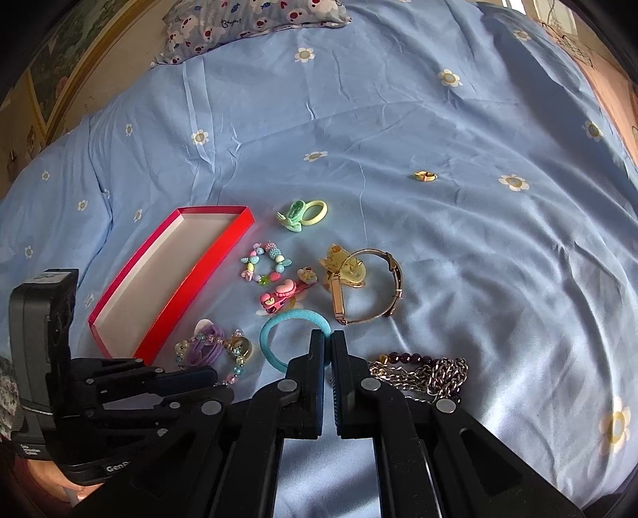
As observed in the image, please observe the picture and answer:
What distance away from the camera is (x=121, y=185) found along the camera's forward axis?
595 mm

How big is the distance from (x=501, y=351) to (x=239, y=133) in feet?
2.062

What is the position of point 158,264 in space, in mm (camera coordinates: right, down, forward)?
(-283, -14, 351)

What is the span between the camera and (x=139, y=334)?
0.258 m

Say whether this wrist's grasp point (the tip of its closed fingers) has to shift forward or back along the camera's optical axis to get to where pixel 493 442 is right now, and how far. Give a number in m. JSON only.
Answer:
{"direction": "back", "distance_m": 0.086}

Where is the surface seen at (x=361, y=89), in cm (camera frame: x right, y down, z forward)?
(7.8, -37.9, 39.9)

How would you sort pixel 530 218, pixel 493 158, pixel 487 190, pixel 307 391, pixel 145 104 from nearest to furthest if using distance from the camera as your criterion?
pixel 307 391, pixel 530 218, pixel 487 190, pixel 493 158, pixel 145 104

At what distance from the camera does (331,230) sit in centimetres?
27.4

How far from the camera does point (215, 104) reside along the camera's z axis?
468 millimetres

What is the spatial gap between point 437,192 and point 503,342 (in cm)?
18.9

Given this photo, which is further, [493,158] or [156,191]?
[156,191]

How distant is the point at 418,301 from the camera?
7.21 inches

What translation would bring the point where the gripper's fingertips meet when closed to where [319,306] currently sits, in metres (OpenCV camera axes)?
(-0.004, -0.007, 0.084)

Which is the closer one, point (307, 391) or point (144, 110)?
point (307, 391)

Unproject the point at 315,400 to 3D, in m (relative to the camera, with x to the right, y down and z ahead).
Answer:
(-0.003, 0.043, 0.074)

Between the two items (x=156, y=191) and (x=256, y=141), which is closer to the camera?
(x=256, y=141)

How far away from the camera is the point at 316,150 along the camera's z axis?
43.6cm

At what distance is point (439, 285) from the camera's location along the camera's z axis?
7.29 inches

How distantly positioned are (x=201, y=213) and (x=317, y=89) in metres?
0.357

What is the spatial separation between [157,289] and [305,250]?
0.779 feet

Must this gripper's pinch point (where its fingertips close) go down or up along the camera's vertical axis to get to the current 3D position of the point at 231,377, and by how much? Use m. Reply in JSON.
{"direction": "down", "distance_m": 0.051}

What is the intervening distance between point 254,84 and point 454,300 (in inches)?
23.67

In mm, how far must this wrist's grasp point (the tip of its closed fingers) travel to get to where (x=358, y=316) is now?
70

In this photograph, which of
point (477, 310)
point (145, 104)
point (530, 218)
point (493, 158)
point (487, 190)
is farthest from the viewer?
point (145, 104)

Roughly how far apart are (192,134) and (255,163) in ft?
0.741

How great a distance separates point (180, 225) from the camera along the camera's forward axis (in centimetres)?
42.2

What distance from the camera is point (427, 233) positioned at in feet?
0.724
